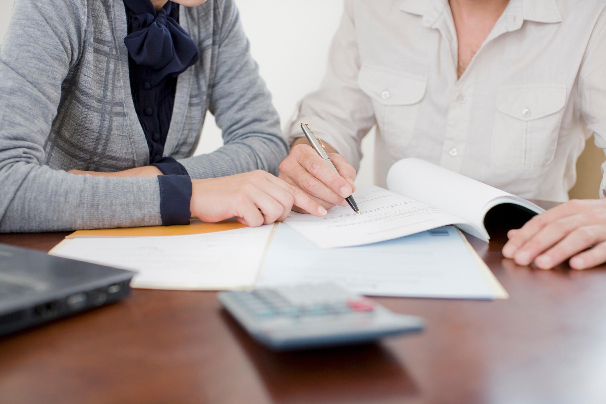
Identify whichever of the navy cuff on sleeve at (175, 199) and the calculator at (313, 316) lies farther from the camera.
the navy cuff on sleeve
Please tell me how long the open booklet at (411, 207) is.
30.7 centimetres
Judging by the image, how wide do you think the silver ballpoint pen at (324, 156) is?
0.9 centimetres
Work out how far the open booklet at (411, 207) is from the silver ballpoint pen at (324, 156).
14.9 centimetres
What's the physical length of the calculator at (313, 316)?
15.0 centimetres
